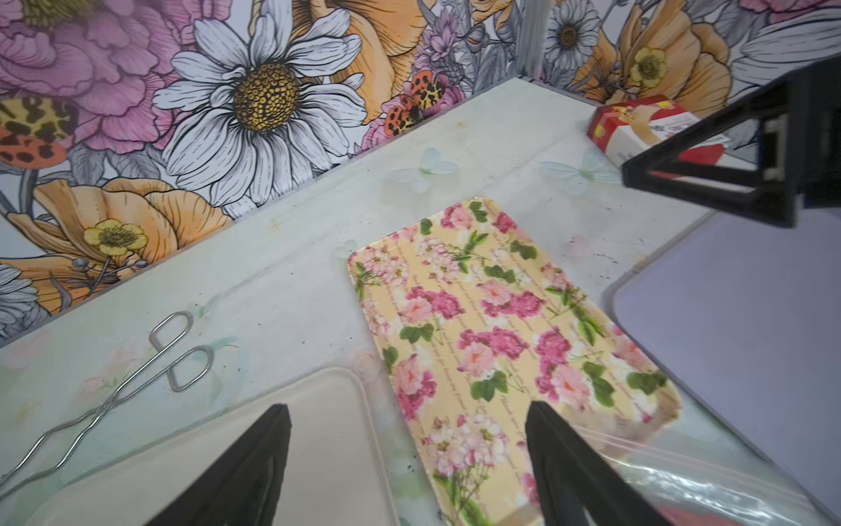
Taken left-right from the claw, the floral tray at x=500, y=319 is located ninety-five millimetres right.
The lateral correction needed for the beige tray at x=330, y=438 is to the left.
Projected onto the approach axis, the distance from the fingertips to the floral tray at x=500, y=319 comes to one hundred eighty-nine millimetres.
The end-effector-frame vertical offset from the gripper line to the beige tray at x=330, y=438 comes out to one hundred seventy-four millimetres down.
